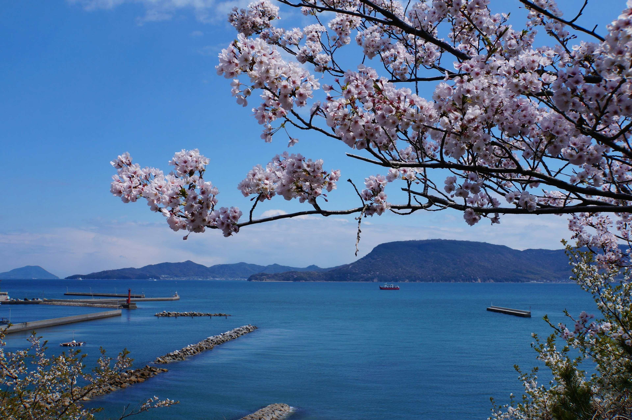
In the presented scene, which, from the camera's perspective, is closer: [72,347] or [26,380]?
[26,380]

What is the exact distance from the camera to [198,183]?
396 centimetres

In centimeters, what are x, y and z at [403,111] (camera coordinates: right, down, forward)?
(79, -89, 363)

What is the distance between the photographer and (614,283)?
2228 inches

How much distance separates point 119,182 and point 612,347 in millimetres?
9080

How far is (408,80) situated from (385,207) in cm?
279

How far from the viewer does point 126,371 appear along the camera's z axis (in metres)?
26.2

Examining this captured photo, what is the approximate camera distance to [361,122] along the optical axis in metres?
3.80

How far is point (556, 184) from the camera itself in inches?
143

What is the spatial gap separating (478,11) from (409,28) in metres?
1.88

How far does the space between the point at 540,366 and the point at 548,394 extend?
24854mm

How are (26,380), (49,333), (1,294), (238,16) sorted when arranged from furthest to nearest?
(1,294) → (49,333) → (26,380) → (238,16)

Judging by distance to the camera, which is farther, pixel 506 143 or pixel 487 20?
pixel 487 20

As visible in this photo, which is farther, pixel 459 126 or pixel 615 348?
pixel 615 348

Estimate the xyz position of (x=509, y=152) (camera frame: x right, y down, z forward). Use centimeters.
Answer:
(166, -49, 344)

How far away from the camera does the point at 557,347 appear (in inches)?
1367

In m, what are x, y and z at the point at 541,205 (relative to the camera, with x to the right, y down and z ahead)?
(2.47, -0.05, 4.40)

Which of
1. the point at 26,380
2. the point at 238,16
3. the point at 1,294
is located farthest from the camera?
the point at 1,294

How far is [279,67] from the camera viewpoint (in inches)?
146

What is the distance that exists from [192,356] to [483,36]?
111 feet

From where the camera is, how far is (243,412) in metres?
20.1

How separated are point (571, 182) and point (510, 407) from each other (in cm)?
1011

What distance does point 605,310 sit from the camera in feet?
28.6
